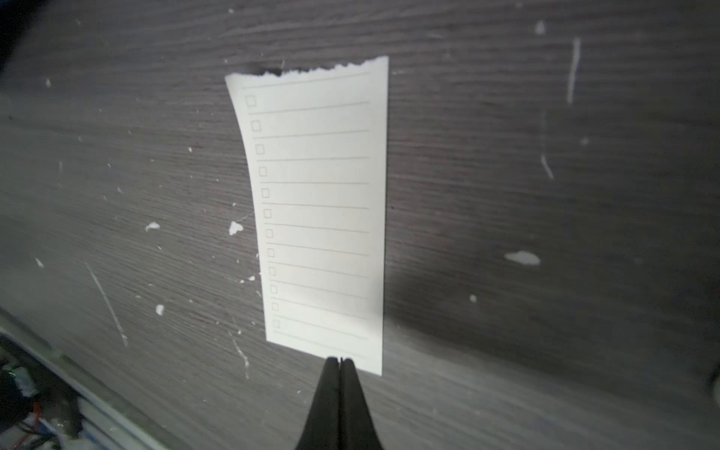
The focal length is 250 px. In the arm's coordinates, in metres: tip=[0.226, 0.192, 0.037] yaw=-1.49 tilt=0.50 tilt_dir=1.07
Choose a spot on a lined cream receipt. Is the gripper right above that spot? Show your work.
Lined cream receipt: pixel (311, 117)
Going straight down, the gripper lands at: (372, 329)
Error right in the image ≈ -0.028 m
Error up in the image ≈ 0.091 m
Image right, in the arm's axes = (cos(yaw), sin(yaw)) = (cos(-1.49), sin(-1.49)) = (0.081, -0.997)
Image up, in the arm's axes = (-sin(yaw), cos(yaw)) = (0.997, 0.081)
Move = error right × image right + error up × image up = -0.028 × (0.081, -0.997) + 0.091 × (0.997, 0.081) = (0.088, 0.035) m
Target = tip + move = (0.226, 0.192) + (0.088, 0.035) = (0.314, 0.227) m
Distance to move = √(0.088² + 0.035²) = 0.095 m
Lined up (within 0.02 m)? 0.095 ≥ 0.02, so no
